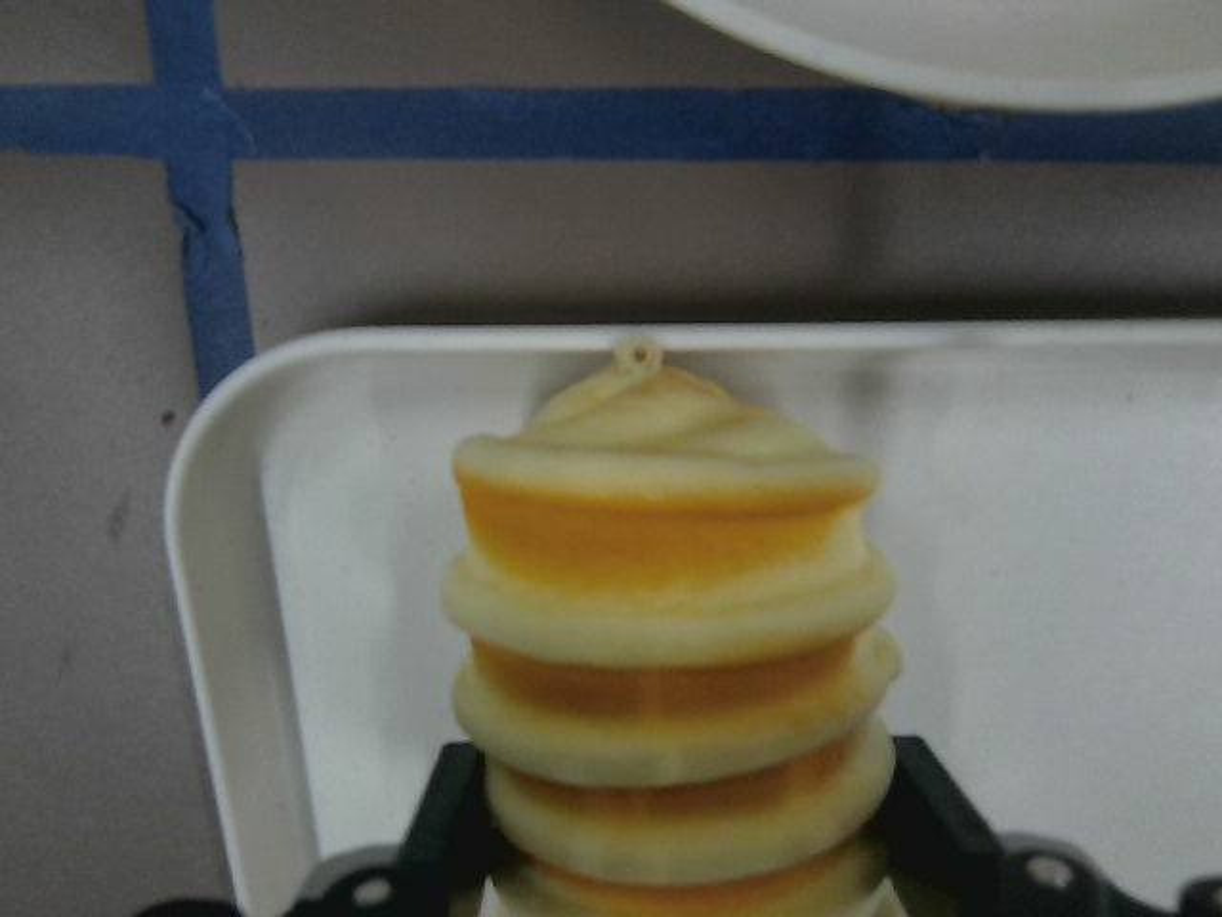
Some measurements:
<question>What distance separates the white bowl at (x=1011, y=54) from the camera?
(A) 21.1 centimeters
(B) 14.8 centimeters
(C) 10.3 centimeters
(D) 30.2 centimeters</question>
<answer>(C)</answer>
